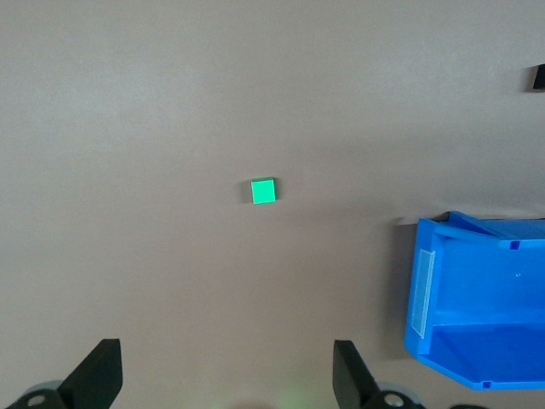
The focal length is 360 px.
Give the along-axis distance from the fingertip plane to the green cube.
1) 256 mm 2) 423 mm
2) 423 mm
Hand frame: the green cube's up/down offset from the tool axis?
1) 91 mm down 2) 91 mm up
2) 91 mm up
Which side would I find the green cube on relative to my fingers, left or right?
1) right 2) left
1) right
